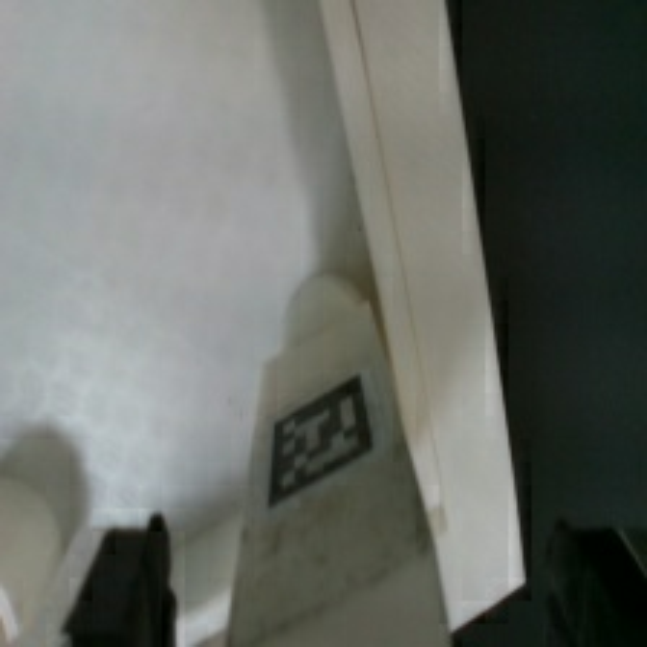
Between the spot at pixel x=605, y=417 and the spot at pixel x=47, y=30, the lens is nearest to the spot at pixel x=47, y=30.
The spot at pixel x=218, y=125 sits 14 centimetres from the camera.
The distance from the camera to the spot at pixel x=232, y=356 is 15 centimetres.
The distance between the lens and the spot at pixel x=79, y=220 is 14 centimetres.
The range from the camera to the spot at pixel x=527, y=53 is 14 centimetres.
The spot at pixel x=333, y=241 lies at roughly 15 centimetres from the camera.
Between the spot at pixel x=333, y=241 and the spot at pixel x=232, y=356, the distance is 4 centimetres.
